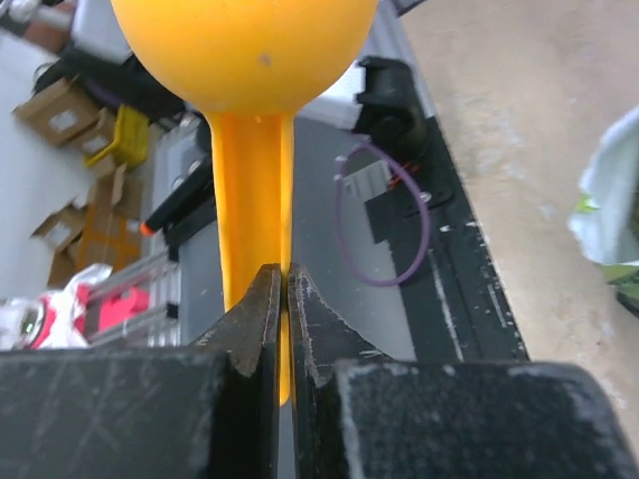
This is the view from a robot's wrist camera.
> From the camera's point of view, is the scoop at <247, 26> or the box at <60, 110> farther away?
the box
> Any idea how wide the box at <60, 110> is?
34.2 centimetres
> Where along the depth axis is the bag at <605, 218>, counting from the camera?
24.7 centimetres
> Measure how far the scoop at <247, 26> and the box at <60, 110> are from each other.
263.8 centimetres
